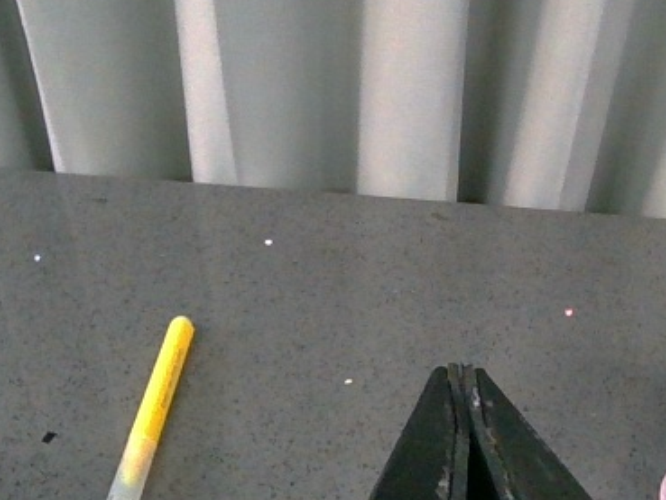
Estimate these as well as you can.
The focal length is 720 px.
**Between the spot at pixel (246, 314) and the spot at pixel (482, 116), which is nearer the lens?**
The nearer one is the spot at pixel (246, 314).

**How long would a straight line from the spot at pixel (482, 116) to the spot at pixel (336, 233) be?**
~0.161 m

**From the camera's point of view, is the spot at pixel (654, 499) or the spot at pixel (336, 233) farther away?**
The spot at pixel (336, 233) is deeper.

